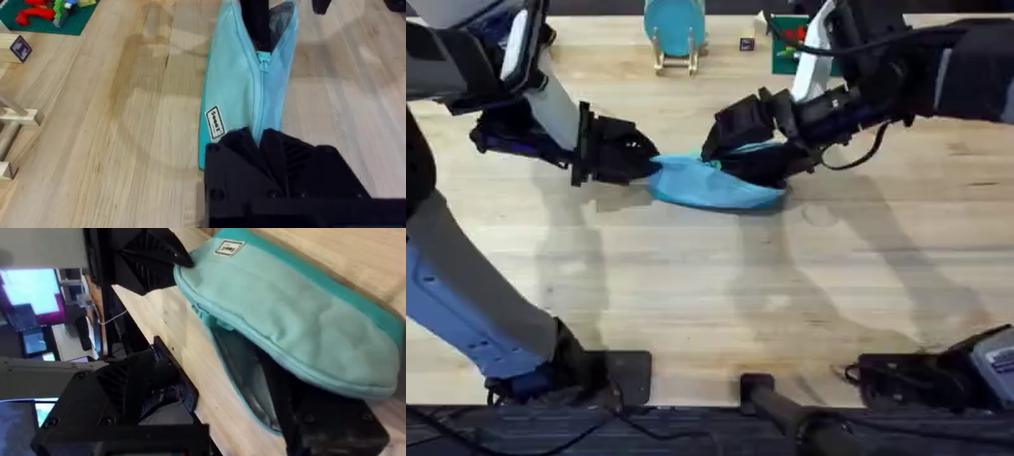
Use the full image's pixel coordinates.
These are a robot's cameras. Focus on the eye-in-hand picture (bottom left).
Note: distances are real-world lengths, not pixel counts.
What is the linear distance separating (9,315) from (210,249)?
6.600ft

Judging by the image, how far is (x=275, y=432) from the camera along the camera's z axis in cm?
18.4

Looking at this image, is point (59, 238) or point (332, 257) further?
point (59, 238)

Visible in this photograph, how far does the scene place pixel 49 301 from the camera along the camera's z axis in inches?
66.74

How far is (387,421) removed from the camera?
0.634 ft

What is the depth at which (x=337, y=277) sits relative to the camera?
19.8 centimetres

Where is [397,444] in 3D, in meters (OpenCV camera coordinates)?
(0.158, 0.088, 0.191)

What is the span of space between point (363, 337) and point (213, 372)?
0.28 m

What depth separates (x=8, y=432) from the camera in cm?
233.4

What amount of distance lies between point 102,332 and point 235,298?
156.3 cm

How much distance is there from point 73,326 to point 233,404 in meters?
3.32

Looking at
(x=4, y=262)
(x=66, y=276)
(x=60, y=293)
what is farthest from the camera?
(x=66, y=276)

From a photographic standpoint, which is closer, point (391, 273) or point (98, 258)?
point (391, 273)

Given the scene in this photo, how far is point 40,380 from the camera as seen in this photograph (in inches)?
14.31

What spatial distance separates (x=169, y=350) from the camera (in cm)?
54.7

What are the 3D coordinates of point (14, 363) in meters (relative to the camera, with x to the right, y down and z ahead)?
(-0.289, 0.037, 0.350)

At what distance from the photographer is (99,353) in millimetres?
1892
